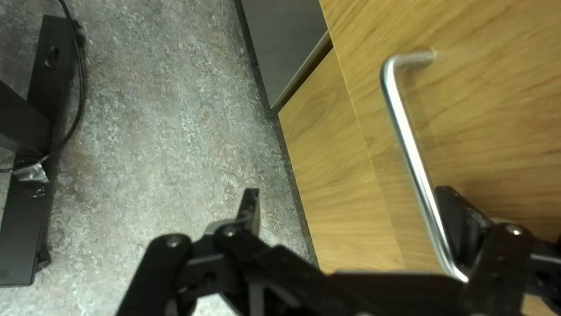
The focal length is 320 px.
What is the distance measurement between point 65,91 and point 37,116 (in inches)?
7.13

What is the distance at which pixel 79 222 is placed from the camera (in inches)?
29.93

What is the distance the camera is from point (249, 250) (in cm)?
10.2

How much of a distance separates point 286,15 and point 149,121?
453 mm

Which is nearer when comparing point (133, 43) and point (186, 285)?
point (186, 285)

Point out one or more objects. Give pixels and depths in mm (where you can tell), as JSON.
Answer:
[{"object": "silvery handle", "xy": [411, 149]}, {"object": "floor", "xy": [175, 123], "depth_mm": 872}]

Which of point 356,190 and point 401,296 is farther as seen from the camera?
point 356,190

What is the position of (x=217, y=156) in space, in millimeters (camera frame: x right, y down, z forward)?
(-178, -4, 886)

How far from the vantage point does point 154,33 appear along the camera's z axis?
908 mm

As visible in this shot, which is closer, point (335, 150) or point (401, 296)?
point (401, 296)

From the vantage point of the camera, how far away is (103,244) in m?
0.77

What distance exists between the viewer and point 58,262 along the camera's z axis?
0.73 meters

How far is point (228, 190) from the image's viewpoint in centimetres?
87.6

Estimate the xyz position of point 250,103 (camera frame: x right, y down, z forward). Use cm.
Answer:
(-9.2, -16.3, 94.8)

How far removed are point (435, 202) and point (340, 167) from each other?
1.542ft

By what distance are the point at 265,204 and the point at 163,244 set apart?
0.80 m

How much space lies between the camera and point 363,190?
1.819 ft

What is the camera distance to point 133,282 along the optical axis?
0.296 feet
